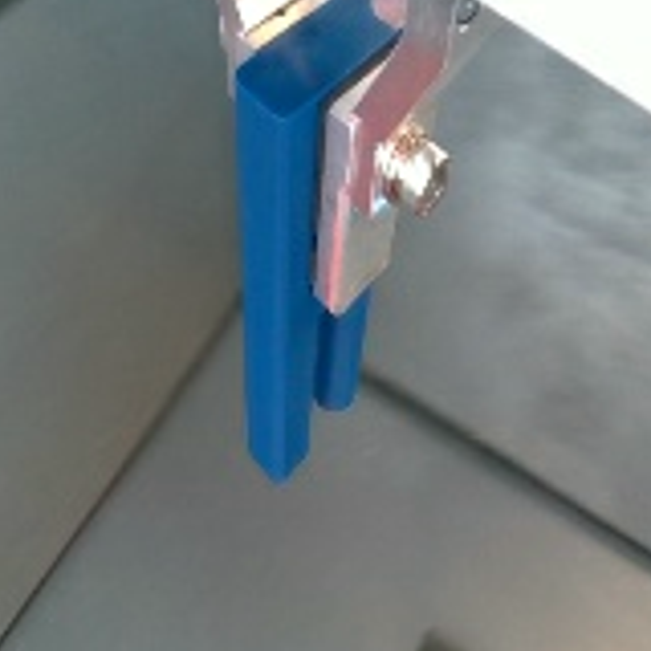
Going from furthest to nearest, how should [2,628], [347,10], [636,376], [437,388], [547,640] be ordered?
[437,388] → [636,376] → [547,640] → [2,628] → [347,10]

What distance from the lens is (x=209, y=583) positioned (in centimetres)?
38.3

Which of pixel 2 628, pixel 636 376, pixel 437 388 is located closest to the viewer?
pixel 2 628

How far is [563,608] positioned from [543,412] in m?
0.092

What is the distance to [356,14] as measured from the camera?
131mm

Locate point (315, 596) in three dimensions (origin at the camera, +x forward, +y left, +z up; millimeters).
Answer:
(385, 7, -124)

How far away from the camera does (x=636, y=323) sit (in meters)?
0.408

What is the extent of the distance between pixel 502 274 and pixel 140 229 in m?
0.244

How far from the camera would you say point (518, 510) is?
0.424 meters

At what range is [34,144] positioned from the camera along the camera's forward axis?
0.382 m

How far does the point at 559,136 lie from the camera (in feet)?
1.379

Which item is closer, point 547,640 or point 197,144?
point 547,640

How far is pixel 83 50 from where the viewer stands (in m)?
0.407

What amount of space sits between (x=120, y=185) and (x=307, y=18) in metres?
0.320

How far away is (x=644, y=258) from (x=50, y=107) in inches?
14.70

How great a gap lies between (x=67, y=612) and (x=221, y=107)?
0.290 meters

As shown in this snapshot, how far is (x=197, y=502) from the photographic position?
409 millimetres

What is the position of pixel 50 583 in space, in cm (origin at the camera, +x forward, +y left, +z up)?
(37.4, 16.9, -12.0)

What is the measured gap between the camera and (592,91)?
0.414 meters

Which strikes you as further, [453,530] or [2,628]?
[453,530]

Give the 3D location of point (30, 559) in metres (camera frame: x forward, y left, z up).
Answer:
(0.363, 0.177, -0.105)

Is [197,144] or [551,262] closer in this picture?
[551,262]

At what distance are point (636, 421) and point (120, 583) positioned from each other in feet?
1.078
